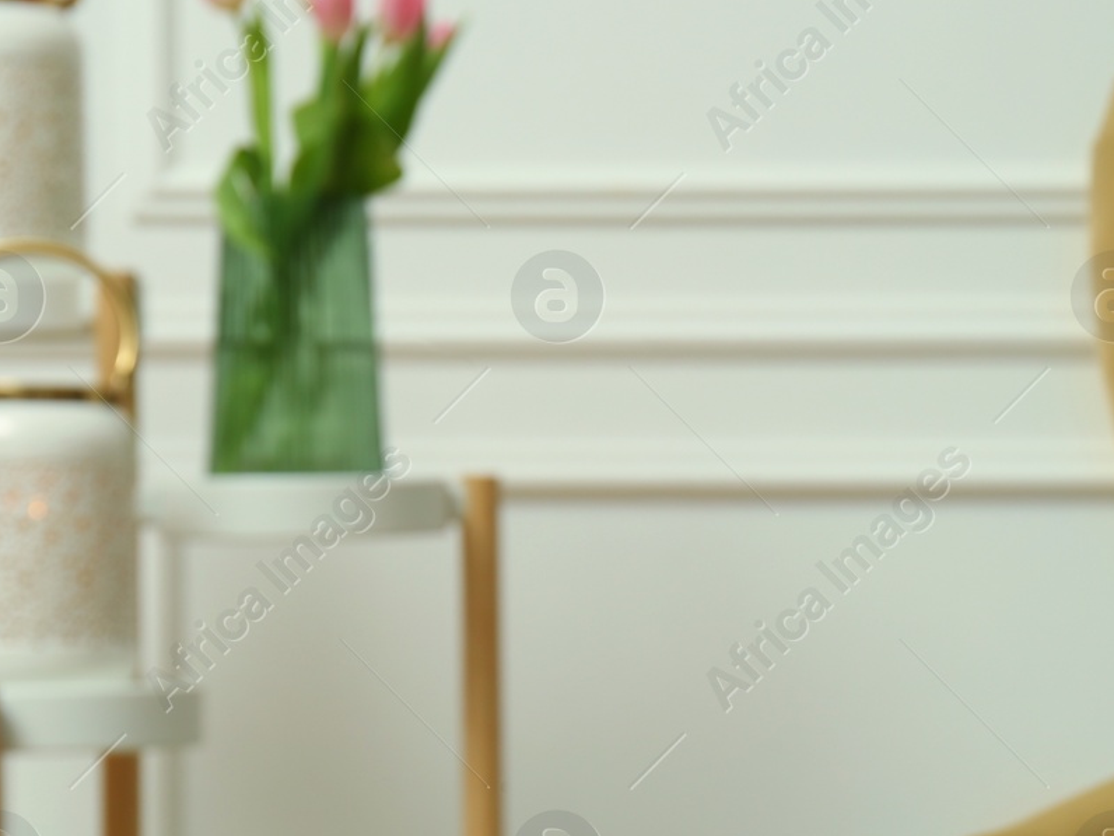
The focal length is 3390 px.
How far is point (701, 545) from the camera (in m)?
2.367
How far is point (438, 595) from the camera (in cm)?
237.3
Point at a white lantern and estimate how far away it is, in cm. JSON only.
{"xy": [27, 506], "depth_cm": 178.0}
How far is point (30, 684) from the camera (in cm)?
178.4
